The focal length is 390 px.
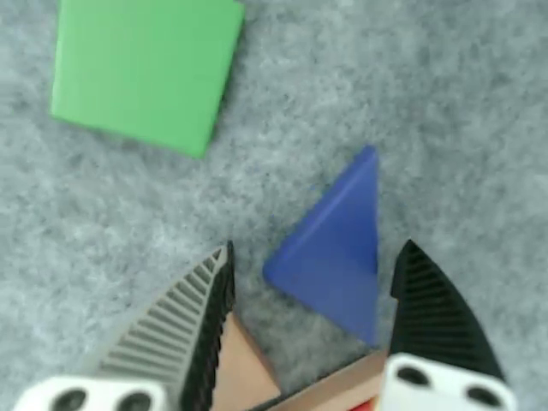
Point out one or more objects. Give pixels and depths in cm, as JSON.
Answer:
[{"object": "green square", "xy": [145, 73], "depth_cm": 9.5}, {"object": "blue triangle", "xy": [334, 252], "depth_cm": 12.3}, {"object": "tan triangle", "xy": [240, 368], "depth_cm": 13.1}]

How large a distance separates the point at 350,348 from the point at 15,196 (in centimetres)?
11.7

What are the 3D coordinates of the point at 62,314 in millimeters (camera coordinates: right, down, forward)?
(-65, 35, 124)

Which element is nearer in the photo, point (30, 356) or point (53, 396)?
point (53, 396)

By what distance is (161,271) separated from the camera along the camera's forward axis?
0.12m

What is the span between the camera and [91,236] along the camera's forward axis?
117 millimetres

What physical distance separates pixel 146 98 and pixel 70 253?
55mm

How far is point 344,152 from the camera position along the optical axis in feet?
0.37

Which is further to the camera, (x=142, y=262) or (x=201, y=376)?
(x=142, y=262)

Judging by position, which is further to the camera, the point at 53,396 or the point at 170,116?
the point at 170,116

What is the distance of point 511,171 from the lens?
119mm

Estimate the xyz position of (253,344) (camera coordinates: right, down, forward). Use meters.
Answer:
(-0.005, 0.048, 0.132)

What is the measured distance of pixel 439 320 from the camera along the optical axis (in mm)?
88

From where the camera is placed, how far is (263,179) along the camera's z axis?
114mm

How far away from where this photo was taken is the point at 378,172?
0.12 metres

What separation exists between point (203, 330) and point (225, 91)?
6.2 centimetres

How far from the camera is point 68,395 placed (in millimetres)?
71
